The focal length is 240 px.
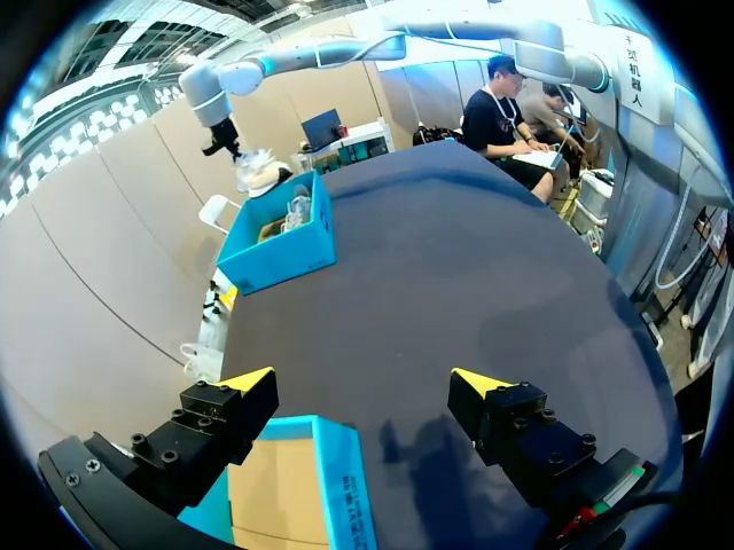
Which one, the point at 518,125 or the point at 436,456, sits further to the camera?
the point at 518,125

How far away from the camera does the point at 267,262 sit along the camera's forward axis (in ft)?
1.925

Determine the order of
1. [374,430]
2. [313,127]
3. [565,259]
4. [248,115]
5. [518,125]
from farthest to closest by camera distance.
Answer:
[248,115] → [313,127] → [518,125] → [565,259] → [374,430]

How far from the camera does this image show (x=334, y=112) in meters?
1.563

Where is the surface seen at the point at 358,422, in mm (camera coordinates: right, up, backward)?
(-10, -236, -356)

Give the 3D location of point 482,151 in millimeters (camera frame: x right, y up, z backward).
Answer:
(706, 774, -1179)

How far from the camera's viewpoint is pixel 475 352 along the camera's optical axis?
1.233ft

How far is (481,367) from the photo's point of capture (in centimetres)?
35.6

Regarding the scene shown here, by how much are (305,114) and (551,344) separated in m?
2.637

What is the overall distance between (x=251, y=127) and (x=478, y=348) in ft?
9.449

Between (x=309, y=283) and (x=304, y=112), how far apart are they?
88.81 inches

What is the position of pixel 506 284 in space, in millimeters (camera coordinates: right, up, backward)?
(292, -8, -438)

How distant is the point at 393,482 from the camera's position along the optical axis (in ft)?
0.891

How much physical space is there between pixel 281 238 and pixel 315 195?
0.576ft

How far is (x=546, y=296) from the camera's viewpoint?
38.8 centimetres

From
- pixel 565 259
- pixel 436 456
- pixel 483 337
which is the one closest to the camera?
pixel 436 456

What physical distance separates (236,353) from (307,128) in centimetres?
161.1

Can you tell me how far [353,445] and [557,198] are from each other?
2.413m

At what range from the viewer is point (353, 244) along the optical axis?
659 millimetres

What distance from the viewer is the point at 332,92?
181.4 cm

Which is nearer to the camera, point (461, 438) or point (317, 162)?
point (461, 438)

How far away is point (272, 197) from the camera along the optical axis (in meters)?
0.822

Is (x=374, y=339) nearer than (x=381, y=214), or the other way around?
(x=374, y=339)
